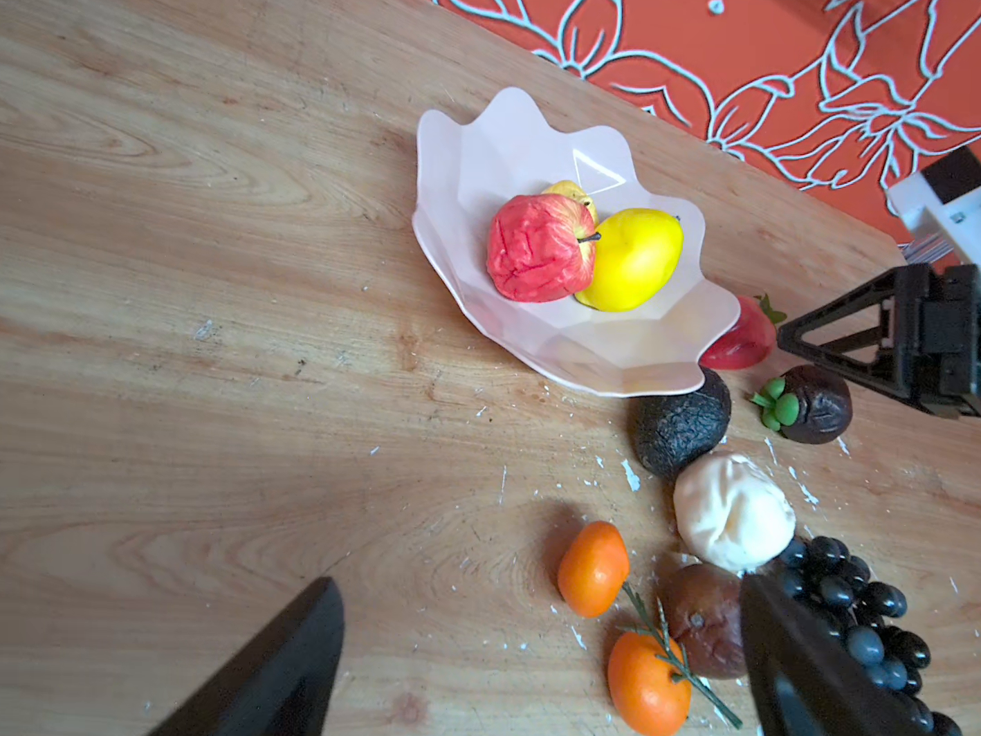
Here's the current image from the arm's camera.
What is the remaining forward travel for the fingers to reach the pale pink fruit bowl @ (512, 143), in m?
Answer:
0.335 m.
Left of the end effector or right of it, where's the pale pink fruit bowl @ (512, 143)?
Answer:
Left.
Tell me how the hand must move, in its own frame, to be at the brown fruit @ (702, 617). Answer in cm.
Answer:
Right: 8.6 cm, then down: 14.1 cm, then forward: 9.0 cm.
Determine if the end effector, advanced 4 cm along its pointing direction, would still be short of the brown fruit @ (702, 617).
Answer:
Yes.
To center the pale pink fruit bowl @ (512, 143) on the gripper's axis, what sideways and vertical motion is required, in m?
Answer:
Left: 0.018 m, then up: 0.049 m.
